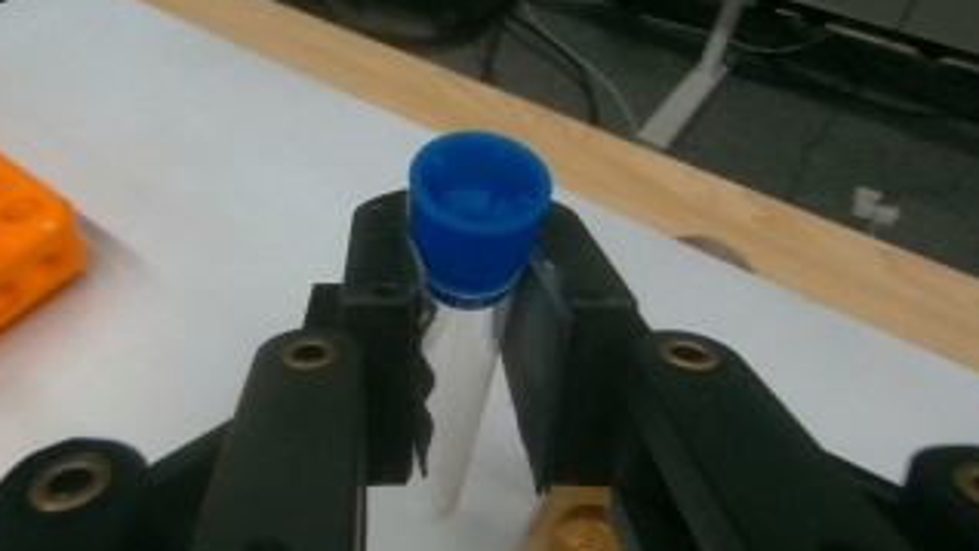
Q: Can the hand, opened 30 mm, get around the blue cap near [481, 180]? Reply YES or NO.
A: YES.
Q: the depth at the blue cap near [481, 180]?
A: Roughly 70 mm.
